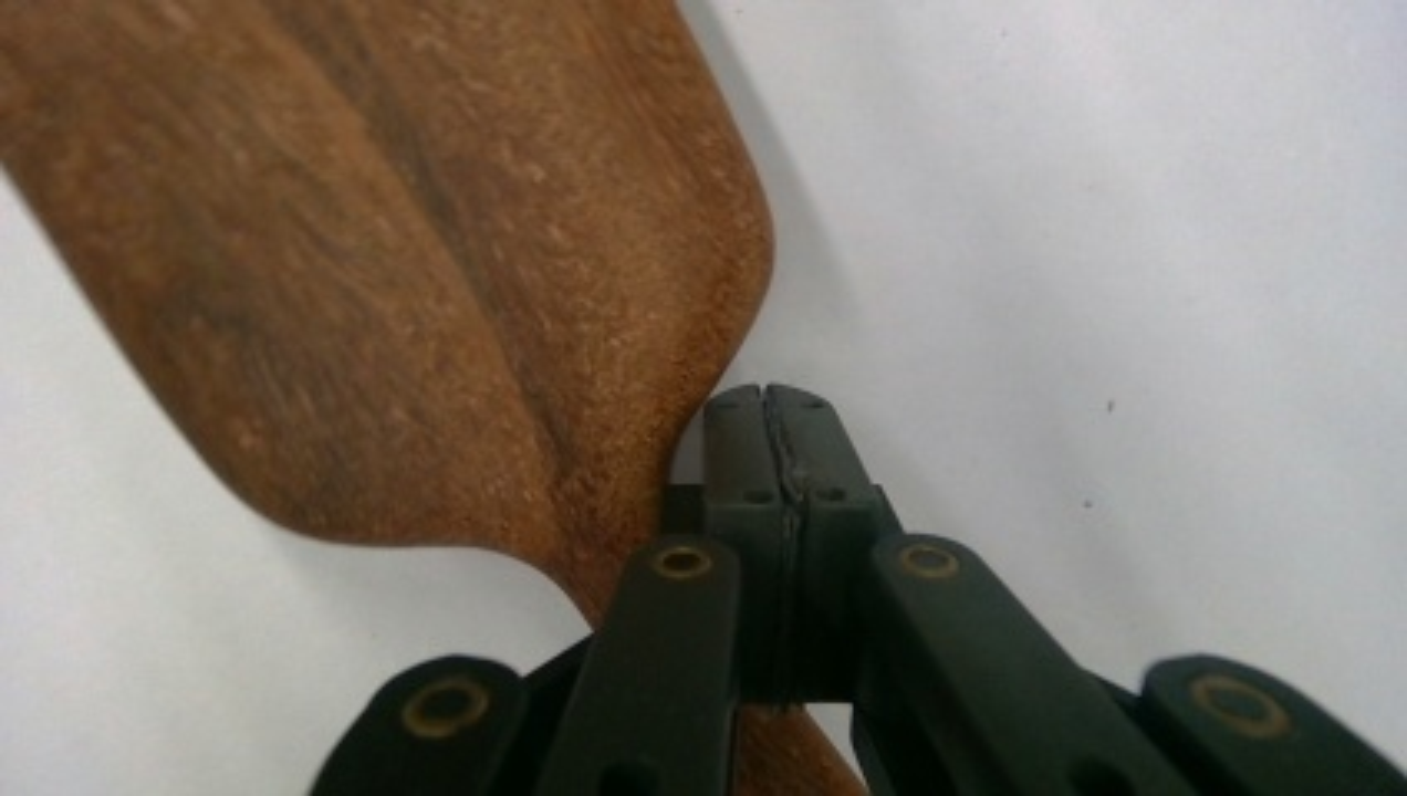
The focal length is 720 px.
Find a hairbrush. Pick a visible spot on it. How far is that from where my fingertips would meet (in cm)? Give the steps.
Where the fingertips would meet: at (758, 453), depth: about 11.2 cm
Hairbrush: at (383, 263), depth: about 9.9 cm
Forward = object depth - fingertip depth = 9.9 - 11.2 = -1.3 cm
Right of the fingertips: about -5.3 cm
Down from the fingertips: about -2.7 cm
Total distance = sqrt(forward^2 + right^2 + down^2) = sqrt((-1.3)^2 + (-5.3)^2 + (-2.7)^2) = 6.1 cm
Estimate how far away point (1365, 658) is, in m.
0.118
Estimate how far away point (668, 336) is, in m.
0.099
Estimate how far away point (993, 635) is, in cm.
6.0
